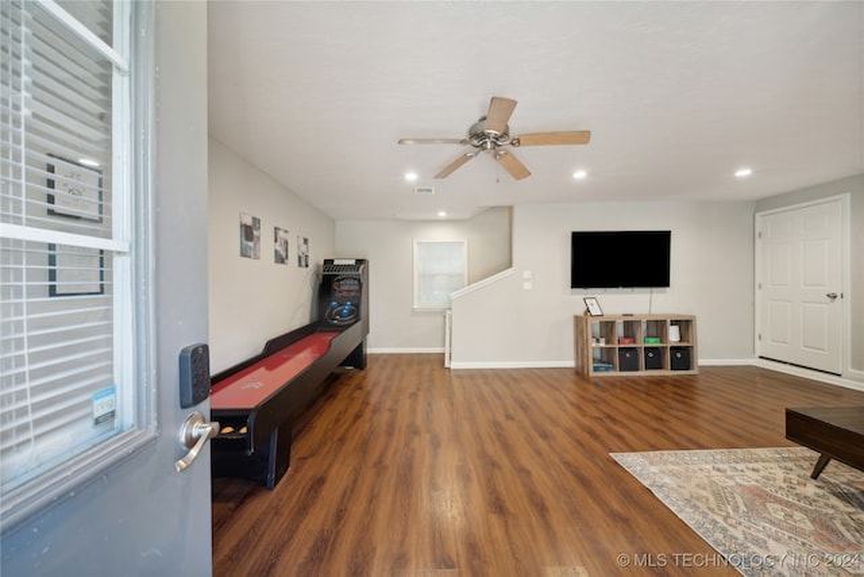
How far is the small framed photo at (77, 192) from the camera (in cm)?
57.2
